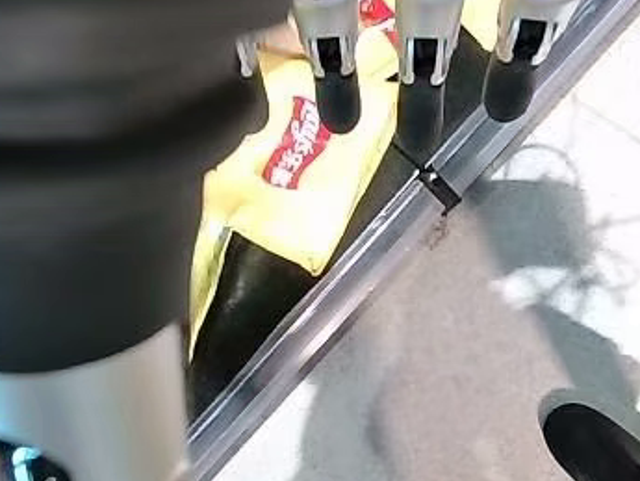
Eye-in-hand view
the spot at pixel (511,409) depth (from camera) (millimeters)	606
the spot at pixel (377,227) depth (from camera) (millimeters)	596
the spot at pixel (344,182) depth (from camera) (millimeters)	525
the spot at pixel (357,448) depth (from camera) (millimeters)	634
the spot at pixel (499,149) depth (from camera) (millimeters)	590
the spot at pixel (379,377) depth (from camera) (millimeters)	635
